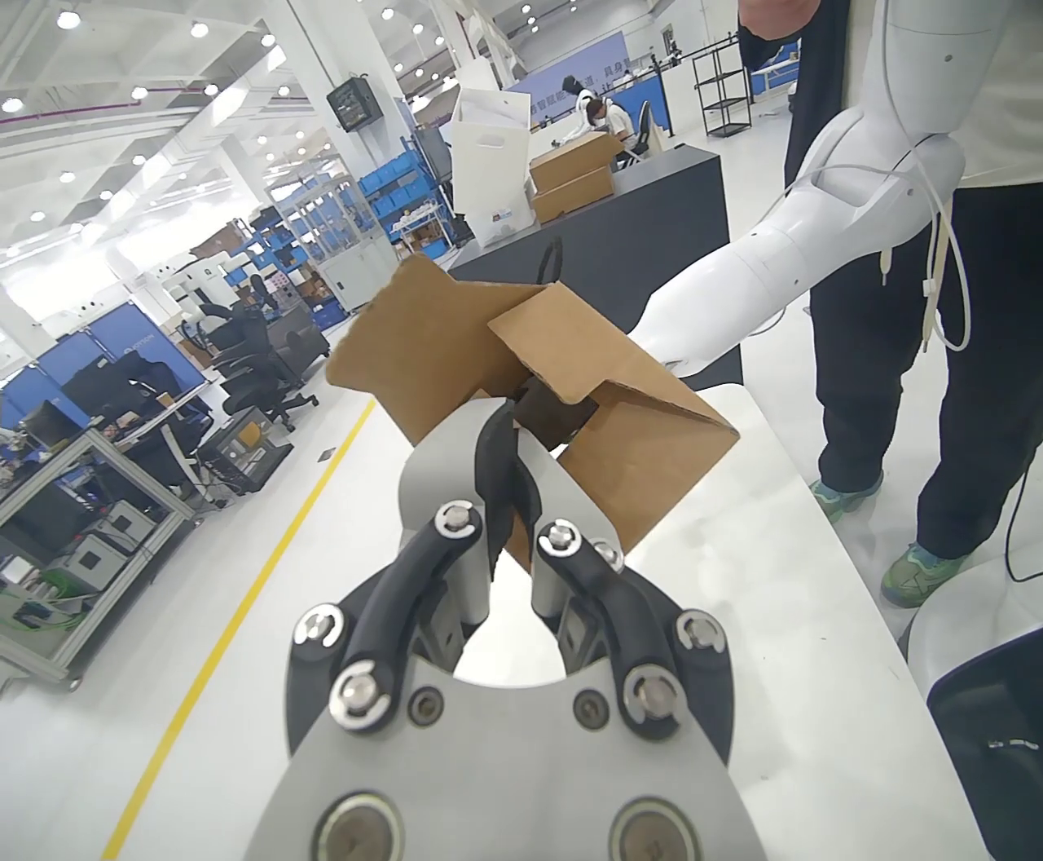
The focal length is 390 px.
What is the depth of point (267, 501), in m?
2.490
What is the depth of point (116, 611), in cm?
225.3
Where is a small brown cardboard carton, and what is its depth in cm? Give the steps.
Position in the image: (591, 151)
Edges: (533, 177), (619, 140)
Apparent size = sqrt((619 - 533)^2 + (177 - 140)^2) = 94 px
Real size: about 22.7 cm
Distance = focal length * real size / apparent size = 390 * 22.7 / 94 = 94.2 cm
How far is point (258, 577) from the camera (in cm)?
191.1
